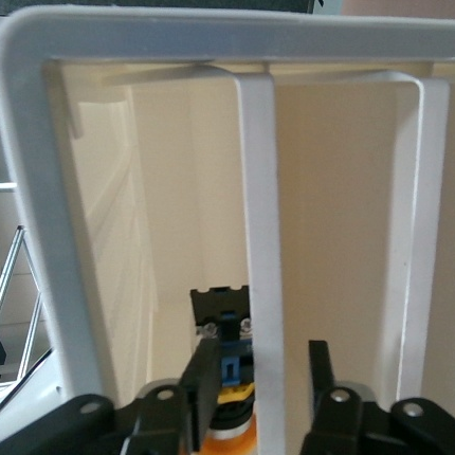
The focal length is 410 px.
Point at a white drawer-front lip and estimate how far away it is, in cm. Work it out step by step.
Location: (260, 230)
Endpoints: (248, 274), (280, 272)
Size in pixels = √((280 − 248)² + (274 − 272)²) = 32 px
Physical size ≈ 1.2 cm
Depth = focal length × physical size / size in pixels = 410 × 1.2 / 32 = 15.4 cm
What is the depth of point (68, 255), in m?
0.13
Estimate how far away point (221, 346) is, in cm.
17.5
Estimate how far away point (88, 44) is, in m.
0.11
